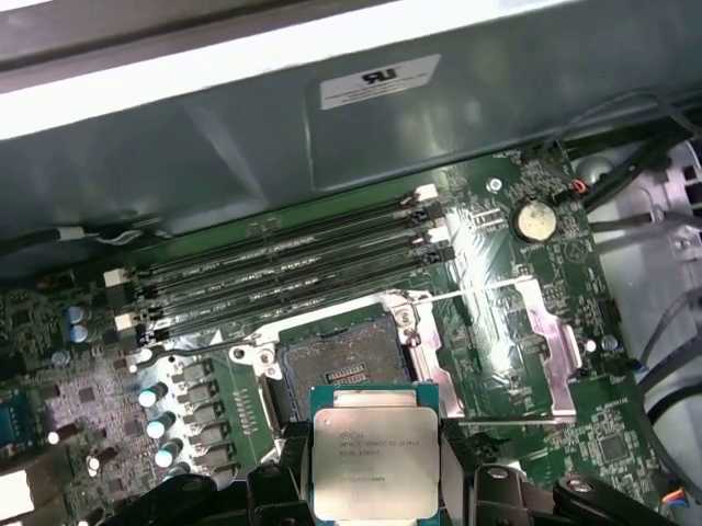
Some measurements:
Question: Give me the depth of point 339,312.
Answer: 21.4cm.

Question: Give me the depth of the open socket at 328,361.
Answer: 21.1cm.

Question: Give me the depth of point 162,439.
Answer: 20.6cm.

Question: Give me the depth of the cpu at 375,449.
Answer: 14.7cm.

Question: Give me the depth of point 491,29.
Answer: 9.8cm.

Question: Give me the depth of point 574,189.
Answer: 21.2cm.

